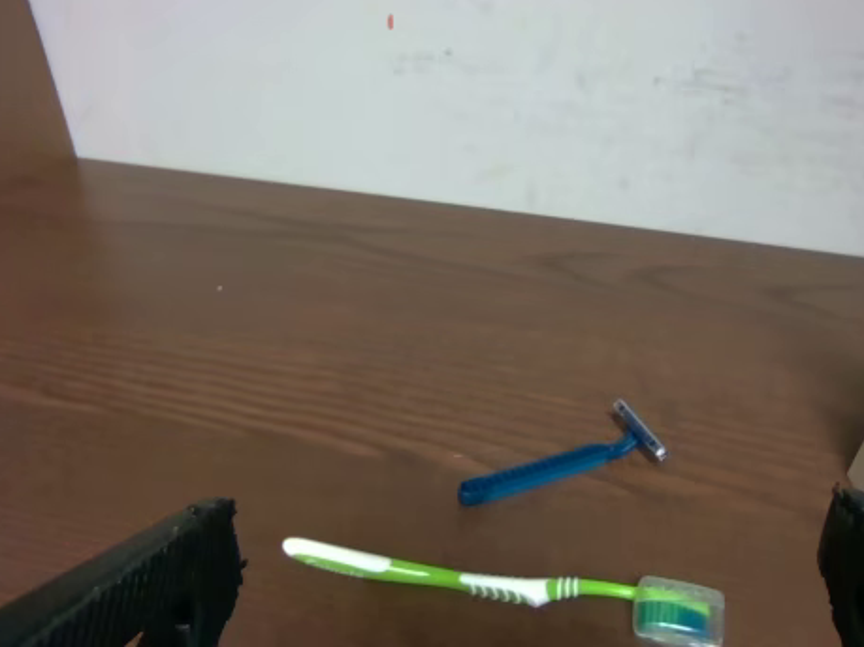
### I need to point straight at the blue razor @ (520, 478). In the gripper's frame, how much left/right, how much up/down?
Shift 0.3 centimeters right and 14.5 centimeters down.

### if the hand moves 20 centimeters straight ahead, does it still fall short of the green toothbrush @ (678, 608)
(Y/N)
N

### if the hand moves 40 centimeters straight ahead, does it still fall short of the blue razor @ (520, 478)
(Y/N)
N

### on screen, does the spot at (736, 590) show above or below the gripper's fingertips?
The spot at (736, 590) appears below the gripper's fingertips in the shot.

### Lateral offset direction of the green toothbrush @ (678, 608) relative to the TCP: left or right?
Right, as far as I can tell.

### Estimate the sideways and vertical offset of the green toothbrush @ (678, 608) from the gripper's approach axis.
You'd move 6.8 centimeters right and 15.0 centimeters down.

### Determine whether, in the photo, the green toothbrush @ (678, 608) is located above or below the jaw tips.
The green toothbrush @ (678, 608) appears below the jaw tips in the photo.

